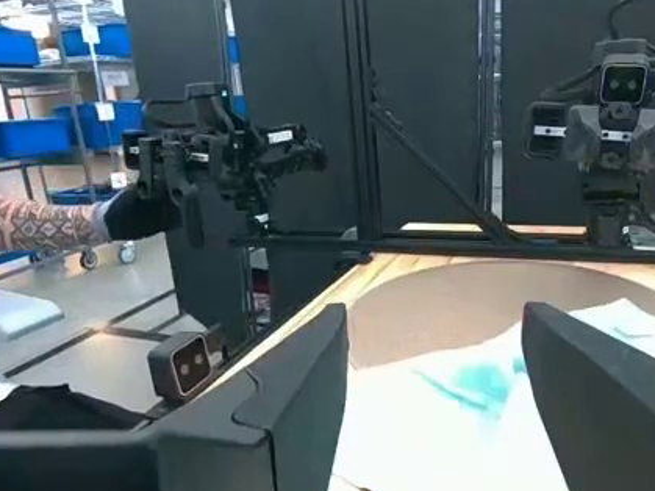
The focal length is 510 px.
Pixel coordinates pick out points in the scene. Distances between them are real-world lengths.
The point at (504,215) is how far from the point at (504,344)? No need to be exact. 1.1 metres
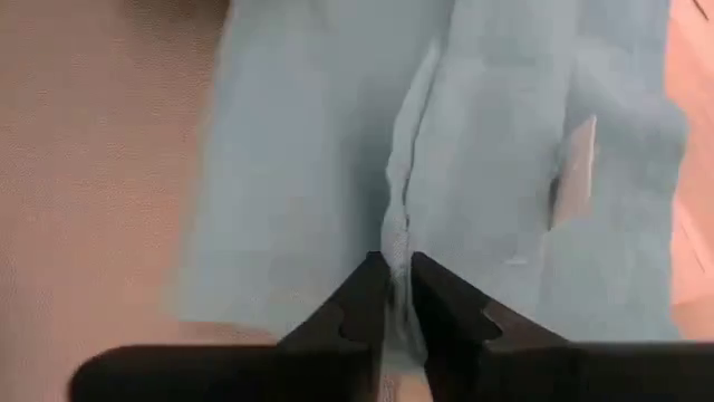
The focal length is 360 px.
The point at (28,332) is how far from the point at (661,179)? No need to be exact. 0.3 metres
